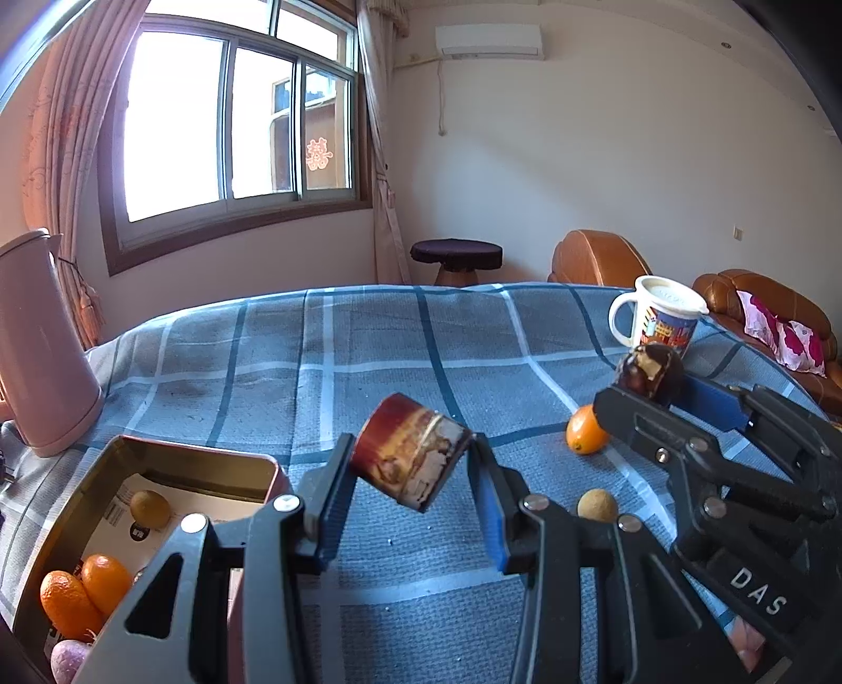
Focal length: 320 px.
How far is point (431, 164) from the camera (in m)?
2.130
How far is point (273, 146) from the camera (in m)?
1.301
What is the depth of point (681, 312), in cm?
25.2
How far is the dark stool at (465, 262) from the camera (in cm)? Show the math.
True span ~ 49.8 cm
Edges: (423, 262), (502, 262)
Span in pixels = 502 - 423 = 79 px
Depth = focal length * true span / span in pixels = 320 * 49.8 / 79 = 201.7 cm
